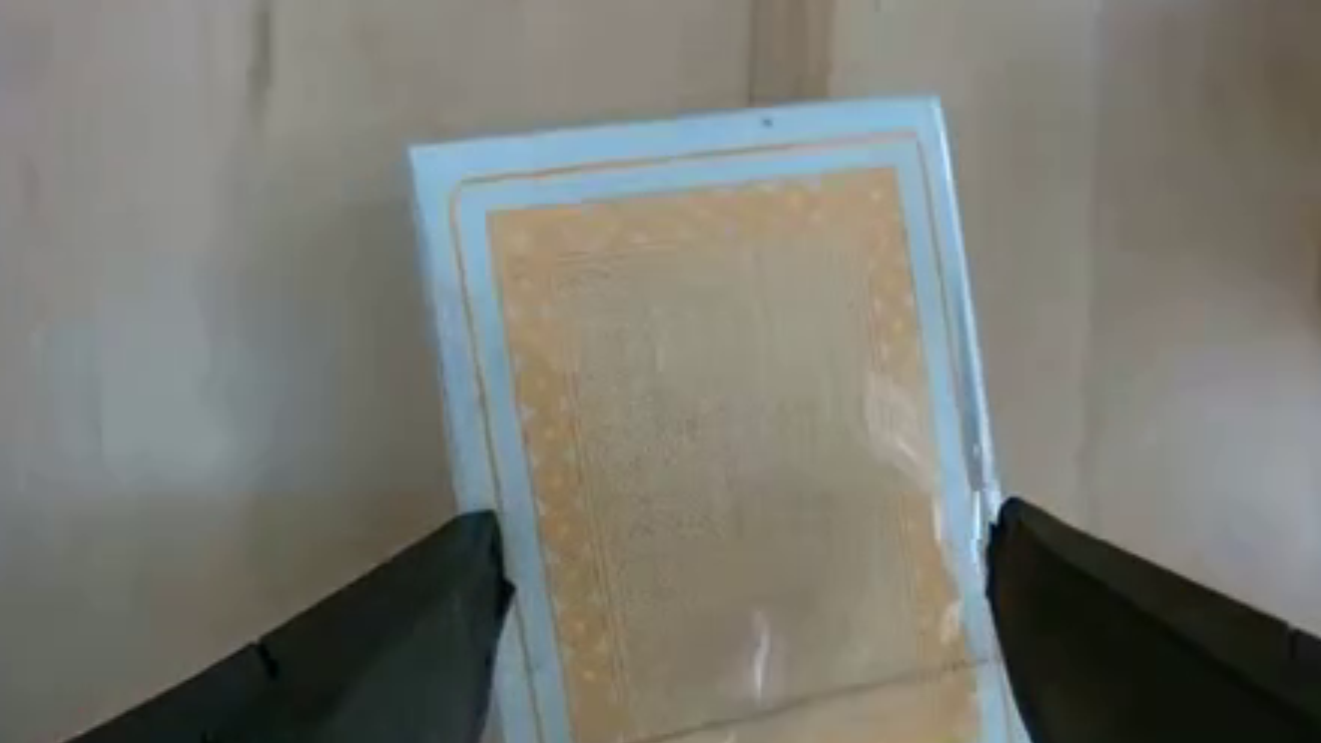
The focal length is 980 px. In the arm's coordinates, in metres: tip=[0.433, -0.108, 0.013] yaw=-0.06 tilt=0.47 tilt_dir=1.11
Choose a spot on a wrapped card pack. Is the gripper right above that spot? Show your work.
Wrapped card pack: at (723, 468)
Where the gripper would land: (741, 558)
Gap right in the image: about -0.003 m
Gap up in the image: about 0.011 m
Image right, in the arm's axes = (cos(yaw), sin(yaw)) = (cos(-0.06), sin(-0.06)) = (0.998, -0.060)
Image up, in the arm's axes = (-sin(yaw), cos(yaw)) = (0.060, 0.998)
Move = gap right * image right + gap up * image up = -0.003 * (0.998, -0.060) + 0.011 * (0.060, 0.998) = (-0.002, 0.011) m
Target = tip + move = (0.433, -0.108) + (-0.002, 0.011) = (0.431, -0.097) m
Distance to move = sqrt((-0.002)^2 + 0.011^2) = 0.011 m
Lined up (within 0.02 m)? 0.011 < 0.02, so yes
